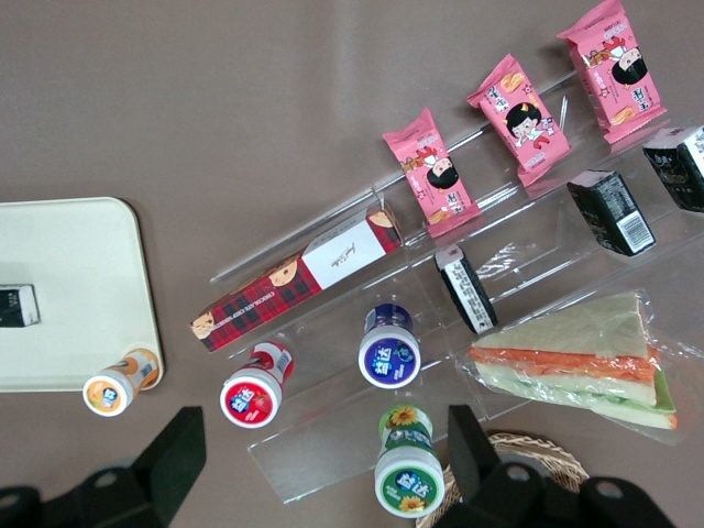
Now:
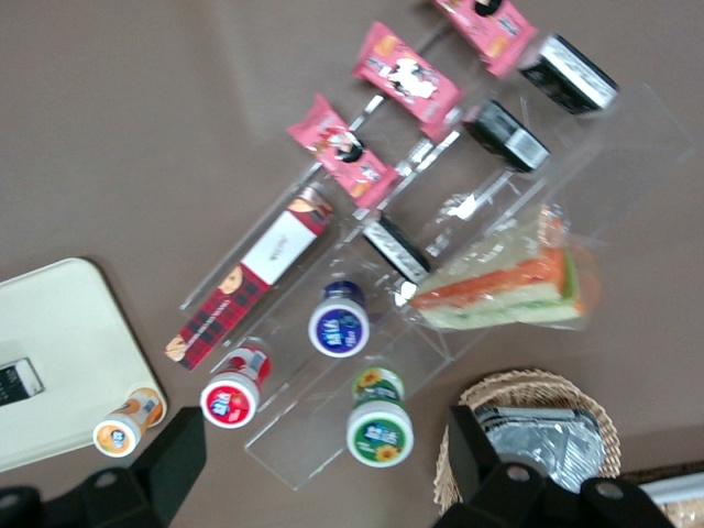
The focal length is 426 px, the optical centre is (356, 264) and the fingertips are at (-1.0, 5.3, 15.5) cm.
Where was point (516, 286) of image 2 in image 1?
[603, 376]
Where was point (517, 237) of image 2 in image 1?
[611, 322]
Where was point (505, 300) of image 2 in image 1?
[584, 386]
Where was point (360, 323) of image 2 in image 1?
[414, 359]
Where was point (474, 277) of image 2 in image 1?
[555, 351]
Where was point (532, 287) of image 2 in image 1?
[623, 383]
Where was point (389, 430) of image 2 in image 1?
[423, 482]
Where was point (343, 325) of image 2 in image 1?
[397, 356]
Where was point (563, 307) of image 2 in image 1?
[655, 415]
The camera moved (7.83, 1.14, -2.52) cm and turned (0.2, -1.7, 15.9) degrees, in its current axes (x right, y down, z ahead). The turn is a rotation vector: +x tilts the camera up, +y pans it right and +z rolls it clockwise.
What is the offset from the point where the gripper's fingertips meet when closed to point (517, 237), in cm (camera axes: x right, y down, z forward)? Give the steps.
Same point in image 1: (611, 322)
Lens distortion: small
Corrected for the turn = (611, 322) rotated by (-0.2, 1.7, -15.9) degrees = (635, 249)
Disparity in x = 635 - 517 = 118 px
Pixels from centre = 635 - 356 = 279 px
Depth = (focal length × move right - pixels from centre × move ahead) / disparity = (426 × 7.83 - 279 × (-2.52)) / 118 = (3335.58 - (-703.08)) / 118 = 4038.66 / 118 = 34.2 cm
Right of the camera = (x - centre x) × depth / focal length = (517 - 356) × 34.2 / 426 = 12.9 cm
Down from the camera = (y - centre y) × depth / focal length = (237 - 264) × 34.2 / 426 = -2.2 cm
From the fingertips = (right, down, depth) - fingertips = (12.9, -2.2, 34.2) - (-1.0, 5.3, 15.5) = (13.9, -7.5, 18.7) cm
If I closed now, would that point be between the fingertips? no
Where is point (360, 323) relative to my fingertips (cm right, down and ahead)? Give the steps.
Same point in image 1: (414, 359)
Lens distortion: small
Corrected for the turn = (414, 359) rotated by (-0.2, 1.7, -15.9) degrees = (451, 340)
Disparity in x = 451 - 360 = 91 px
Pixels from centre = 451 - 356 = 95 px
Depth = (focal length × move right - pixels from centre × move ahead) / disparity = (426 × 7.83 - 95 × (-2.52)) / 91 = (3335.58 - (-239.4)) / 91 = 3574.98 / 91 = 39.3 cm
Right of the camera = (x - centre x) × depth / focal length = (360 - 356) × 39.3 / 426 = 0.4 cm
Down from the camera = (y - centre y) × depth / focal length = (323 - 264) × 39.3 / 426 = 5.4 cm
From the fingertips = (right, down, depth) - fingertips = (0.4, 5.4, 39.3) - (-1.0, 5.3, 15.5) = (1.4, 0.1, 23.8) cm
If I closed now, would that point be between the fingertips? no
